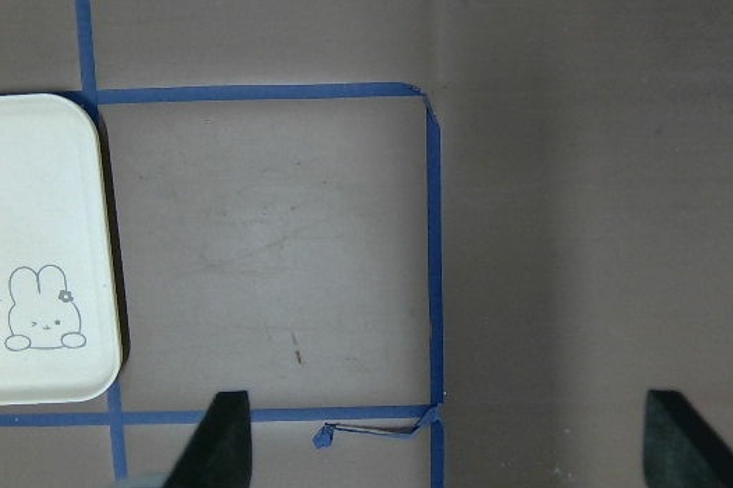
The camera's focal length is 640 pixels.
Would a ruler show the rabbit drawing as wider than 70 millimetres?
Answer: No.
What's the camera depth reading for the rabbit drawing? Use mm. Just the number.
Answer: 470
